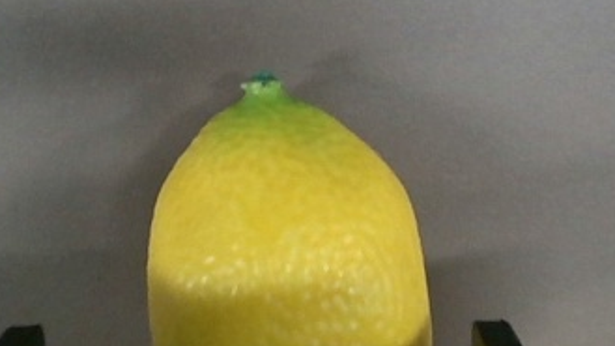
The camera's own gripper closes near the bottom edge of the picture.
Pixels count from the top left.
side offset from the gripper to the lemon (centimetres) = right 0.6
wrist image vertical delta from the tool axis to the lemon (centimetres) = up 2.8
